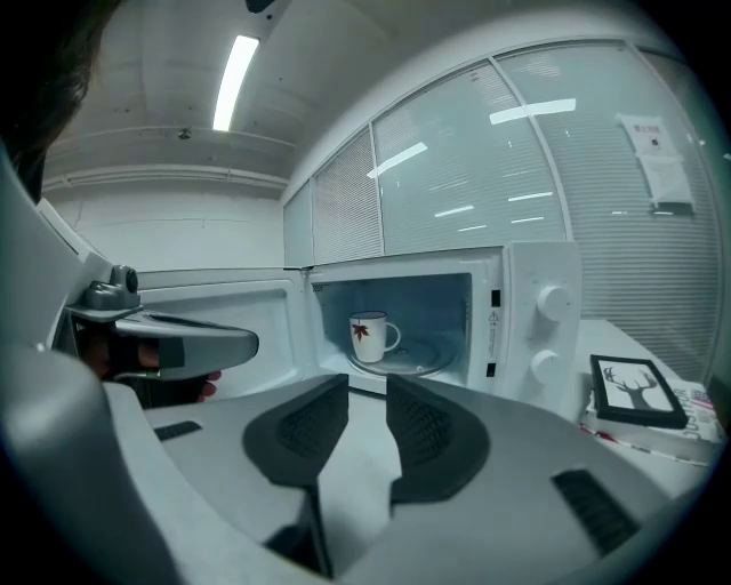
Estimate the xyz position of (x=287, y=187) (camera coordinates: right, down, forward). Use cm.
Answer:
(-136.1, -178.6, 260.3)

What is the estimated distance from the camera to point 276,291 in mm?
280

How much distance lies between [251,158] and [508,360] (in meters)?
3.721

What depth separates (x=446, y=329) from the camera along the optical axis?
46.0cm

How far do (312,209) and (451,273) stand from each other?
7.146ft

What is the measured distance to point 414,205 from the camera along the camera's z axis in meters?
1.017

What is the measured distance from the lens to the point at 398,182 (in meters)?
1.079

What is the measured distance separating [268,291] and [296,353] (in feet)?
0.411

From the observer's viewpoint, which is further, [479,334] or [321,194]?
[321,194]

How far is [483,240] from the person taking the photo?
75.4 centimetres

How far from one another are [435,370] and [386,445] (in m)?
0.157

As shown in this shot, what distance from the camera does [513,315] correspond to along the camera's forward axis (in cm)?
16.8

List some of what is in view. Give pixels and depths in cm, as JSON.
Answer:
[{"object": "red leaf", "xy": [359, 330], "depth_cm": 32.7}]

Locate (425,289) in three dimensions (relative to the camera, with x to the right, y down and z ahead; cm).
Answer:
(17.3, -0.2, 48.3)

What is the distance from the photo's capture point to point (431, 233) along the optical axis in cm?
96.0

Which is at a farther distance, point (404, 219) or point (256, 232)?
point (256, 232)

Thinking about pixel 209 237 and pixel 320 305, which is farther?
pixel 209 237

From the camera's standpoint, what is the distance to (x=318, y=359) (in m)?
0.339
